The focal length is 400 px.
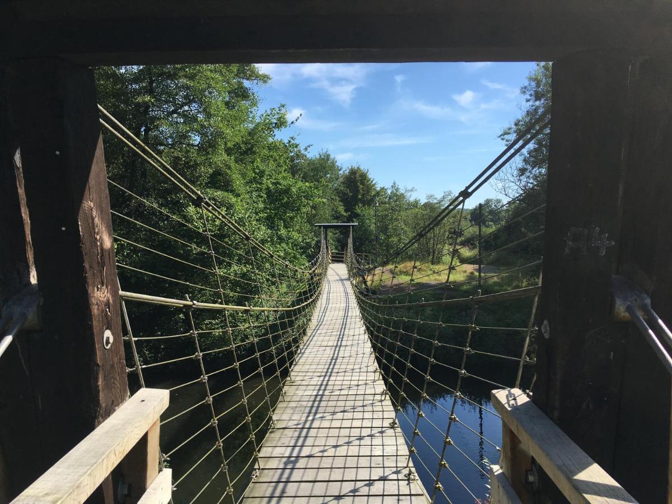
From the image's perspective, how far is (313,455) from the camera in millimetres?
2105

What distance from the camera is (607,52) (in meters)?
0.75

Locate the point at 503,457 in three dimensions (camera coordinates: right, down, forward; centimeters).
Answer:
(39, 47, 91)

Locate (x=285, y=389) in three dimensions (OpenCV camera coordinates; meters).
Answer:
(-0.39, 1.07, 3.08)

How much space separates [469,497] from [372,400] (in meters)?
5.27

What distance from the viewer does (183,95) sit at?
26.8 feet

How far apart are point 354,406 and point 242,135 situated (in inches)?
403

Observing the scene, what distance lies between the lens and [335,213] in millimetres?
26781

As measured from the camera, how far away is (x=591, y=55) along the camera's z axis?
0.75 meters

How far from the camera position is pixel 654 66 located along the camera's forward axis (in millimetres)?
752

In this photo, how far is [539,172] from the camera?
12367 millimetres

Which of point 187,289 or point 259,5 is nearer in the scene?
point 259,5

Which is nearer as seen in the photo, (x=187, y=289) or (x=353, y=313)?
(x=353, y=313)

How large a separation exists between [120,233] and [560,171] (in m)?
7.99

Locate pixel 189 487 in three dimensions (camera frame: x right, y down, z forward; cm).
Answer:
(-225, 362, 609)

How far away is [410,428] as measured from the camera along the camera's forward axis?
810 centimetres

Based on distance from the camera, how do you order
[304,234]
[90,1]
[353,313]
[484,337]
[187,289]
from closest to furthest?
[90,1] < [353,313] < [187,289] < [484,337] < [304,234]

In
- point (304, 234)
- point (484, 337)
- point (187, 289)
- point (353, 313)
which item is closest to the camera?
point (353, 313)

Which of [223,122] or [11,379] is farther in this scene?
[223,122]

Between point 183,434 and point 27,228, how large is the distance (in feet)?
25.9

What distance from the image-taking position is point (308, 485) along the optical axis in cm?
185

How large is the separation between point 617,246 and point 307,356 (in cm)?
358

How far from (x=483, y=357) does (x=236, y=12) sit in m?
11.7
